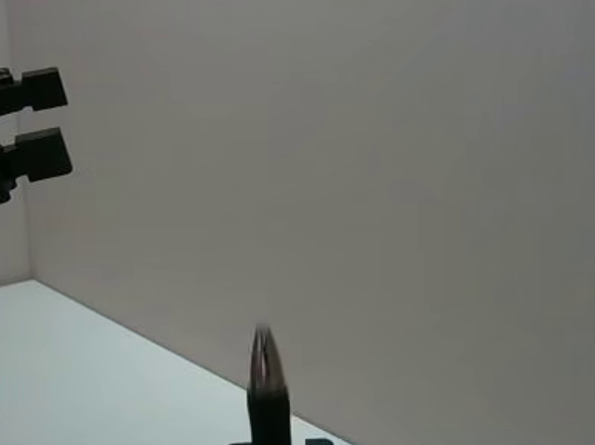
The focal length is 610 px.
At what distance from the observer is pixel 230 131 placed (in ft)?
1.88

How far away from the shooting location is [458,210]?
43.3cm

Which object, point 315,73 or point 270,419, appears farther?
point 315,73

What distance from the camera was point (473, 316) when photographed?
436 mm

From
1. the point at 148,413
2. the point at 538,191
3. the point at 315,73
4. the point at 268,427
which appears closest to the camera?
the point at 268,427

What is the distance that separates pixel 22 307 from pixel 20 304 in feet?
0.04

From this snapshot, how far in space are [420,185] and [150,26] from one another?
1.107 ft

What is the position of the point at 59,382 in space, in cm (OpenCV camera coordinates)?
(-24.9, 16.7, 60.9)

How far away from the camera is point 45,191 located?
0.83m

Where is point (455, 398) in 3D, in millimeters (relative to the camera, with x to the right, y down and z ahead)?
(120, 134, 457)

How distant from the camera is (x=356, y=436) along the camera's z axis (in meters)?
0.53

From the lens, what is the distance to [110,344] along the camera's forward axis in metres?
0.69

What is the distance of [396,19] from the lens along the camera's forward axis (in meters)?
0.44

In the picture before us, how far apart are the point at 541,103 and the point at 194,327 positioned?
1.380ft

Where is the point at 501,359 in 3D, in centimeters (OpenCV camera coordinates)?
(14.3, 9.7, 42.7)

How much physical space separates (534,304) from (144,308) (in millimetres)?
464

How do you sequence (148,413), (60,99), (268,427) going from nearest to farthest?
(268,427)
(60,99)
(148,413)

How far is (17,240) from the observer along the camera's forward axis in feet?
2.84

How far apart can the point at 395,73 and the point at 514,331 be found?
20.0 cm

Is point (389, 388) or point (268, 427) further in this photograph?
point (389, 388)

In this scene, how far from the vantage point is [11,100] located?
0.31 m

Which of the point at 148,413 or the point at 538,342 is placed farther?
the point at 148,413

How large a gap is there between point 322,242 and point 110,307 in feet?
1.24
